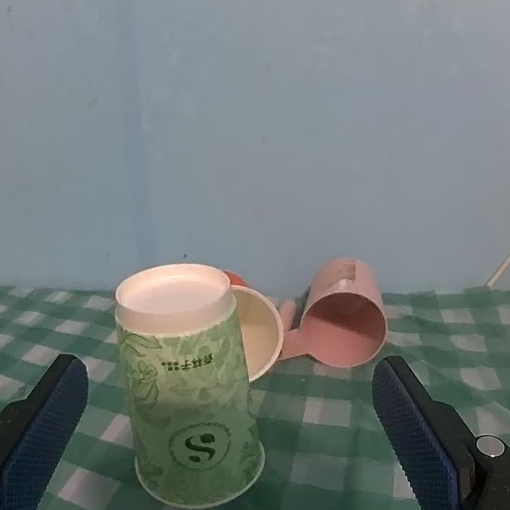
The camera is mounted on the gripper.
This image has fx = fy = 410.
In this photo, the way the pink plastic mug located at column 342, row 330 must go, left or right, to reach the green leaf-patterned paper cup is left.
toward the pink plastic mug, the camera-relative depth direction for the green leaf-patterned paper cup: farther
The way the green leaf-patterned paper cup must go, vertically in the frame, to land at the pink plastic mug is up.
